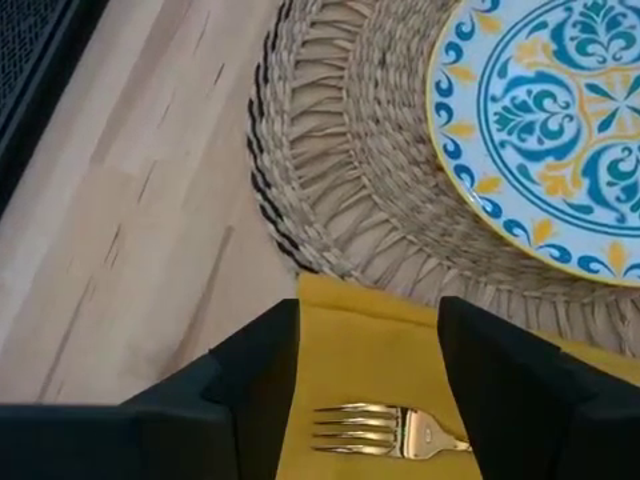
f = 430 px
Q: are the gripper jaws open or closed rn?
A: open
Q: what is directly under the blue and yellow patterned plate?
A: a round woven placemat
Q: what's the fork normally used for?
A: picking up and eating food
Q: So how far is pixel [590, 116] from the fork seen at [391, 430]? In cm, please. Return JSON.
A: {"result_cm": 19.7}
Q: How far are pixel [216, 238] and pixel [416, 295] from each other? In cm, please. Return JSON.
A: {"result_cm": 13.0}
